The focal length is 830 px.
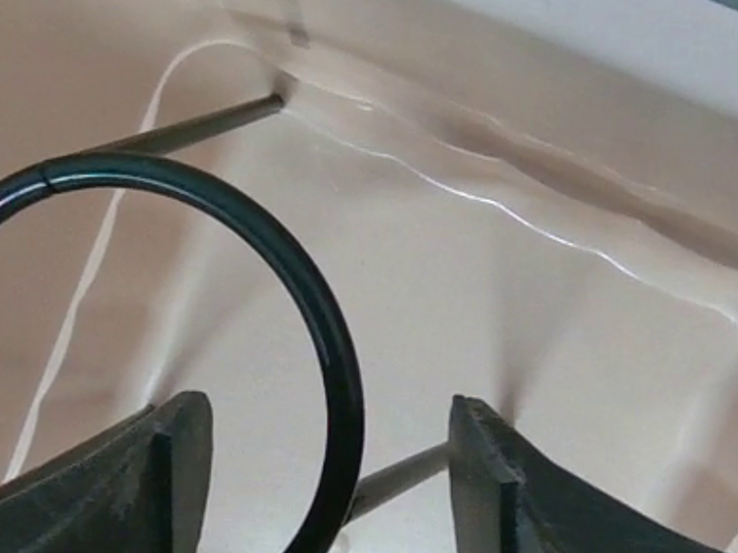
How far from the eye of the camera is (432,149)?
0.238m

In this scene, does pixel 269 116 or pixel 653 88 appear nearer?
pixel 653 88

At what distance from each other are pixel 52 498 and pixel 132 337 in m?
0.151

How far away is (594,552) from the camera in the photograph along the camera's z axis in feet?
0.242

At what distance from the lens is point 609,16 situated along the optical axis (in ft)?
0.318

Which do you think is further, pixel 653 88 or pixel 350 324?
pixel 350 324

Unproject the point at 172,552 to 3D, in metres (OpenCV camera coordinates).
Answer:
(-0.030, 0.042, 0.123)

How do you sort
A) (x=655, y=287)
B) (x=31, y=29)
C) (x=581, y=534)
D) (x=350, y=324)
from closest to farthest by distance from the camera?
1. (x=581, y=534)
2. (x=31, y=29)
3. (x=655, y=287)
4. (x=350, y=324)

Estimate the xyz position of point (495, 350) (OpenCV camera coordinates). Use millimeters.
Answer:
(37, 22, 242)

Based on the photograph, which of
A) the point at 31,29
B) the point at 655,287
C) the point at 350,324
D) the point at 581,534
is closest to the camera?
the point at 581,534

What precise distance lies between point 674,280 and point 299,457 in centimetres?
12.3

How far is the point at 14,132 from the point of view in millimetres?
156

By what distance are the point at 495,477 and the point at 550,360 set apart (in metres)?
0.144

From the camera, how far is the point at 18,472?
0.726 ft

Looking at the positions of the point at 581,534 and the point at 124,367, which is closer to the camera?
the point at 581,534

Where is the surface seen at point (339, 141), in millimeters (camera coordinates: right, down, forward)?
(-9, -40, 246)

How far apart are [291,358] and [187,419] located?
117 millimetres

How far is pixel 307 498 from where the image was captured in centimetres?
25.6

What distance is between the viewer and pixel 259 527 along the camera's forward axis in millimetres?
260

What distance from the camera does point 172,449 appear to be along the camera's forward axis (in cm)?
12.4

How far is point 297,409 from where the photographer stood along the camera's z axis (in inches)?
10.05

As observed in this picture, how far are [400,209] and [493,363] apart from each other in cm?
5.3

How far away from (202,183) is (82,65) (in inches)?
2.27
